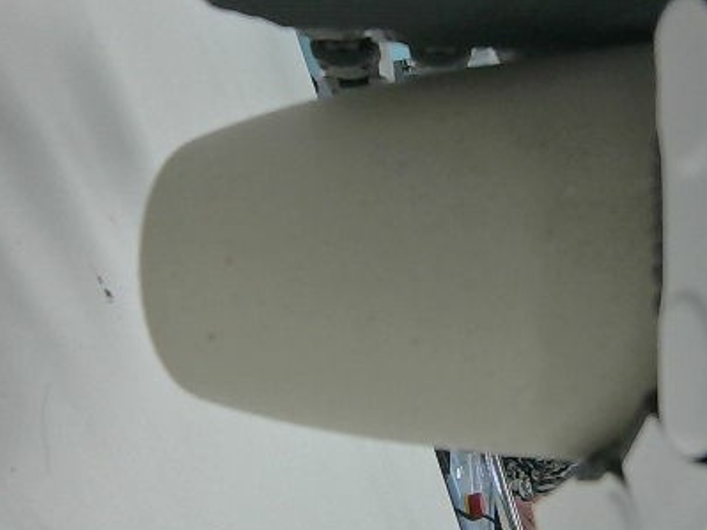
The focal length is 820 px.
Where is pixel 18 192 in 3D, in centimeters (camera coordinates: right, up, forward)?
(-10.0, 2.2, 25.8)

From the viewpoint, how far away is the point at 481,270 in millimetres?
105

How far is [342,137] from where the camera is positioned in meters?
0.122

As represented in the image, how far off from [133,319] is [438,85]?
0.211 metres

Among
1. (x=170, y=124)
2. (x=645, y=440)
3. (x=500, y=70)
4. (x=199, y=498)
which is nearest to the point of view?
(x=645, y=440)

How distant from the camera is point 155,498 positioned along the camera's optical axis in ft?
0.965

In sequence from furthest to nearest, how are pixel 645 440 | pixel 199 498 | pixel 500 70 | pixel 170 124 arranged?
pixel 170 124, pixel 199 498, pixel 500 70, pixel 645 440

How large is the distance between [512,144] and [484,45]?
0.013 m

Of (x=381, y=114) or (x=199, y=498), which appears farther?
(x=199, y=498)

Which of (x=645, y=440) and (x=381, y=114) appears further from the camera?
(x=381, y=114)

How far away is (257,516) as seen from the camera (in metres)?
0.367

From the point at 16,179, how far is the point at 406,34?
0.190 meters

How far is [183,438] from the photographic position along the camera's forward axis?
0.320 m

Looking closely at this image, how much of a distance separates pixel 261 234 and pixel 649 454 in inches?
2.54

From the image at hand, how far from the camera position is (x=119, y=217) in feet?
1.012

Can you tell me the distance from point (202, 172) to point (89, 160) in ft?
0.569

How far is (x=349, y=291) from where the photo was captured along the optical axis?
0.380 ft

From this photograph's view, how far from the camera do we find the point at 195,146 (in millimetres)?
144

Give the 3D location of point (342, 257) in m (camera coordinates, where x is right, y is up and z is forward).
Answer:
(-0.001, 0.001, 0.116)

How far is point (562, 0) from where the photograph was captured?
9.0 cm

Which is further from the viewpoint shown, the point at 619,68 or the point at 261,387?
the point at 261,387

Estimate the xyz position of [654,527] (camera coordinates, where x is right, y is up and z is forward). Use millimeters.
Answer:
(35, -30, 92)
